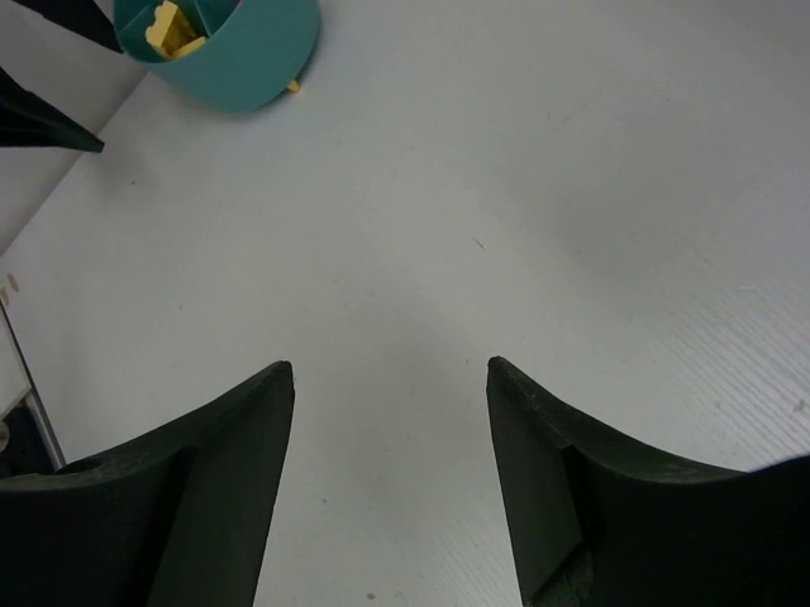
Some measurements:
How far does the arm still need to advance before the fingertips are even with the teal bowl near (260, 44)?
31.8 cm

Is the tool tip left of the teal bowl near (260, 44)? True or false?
False

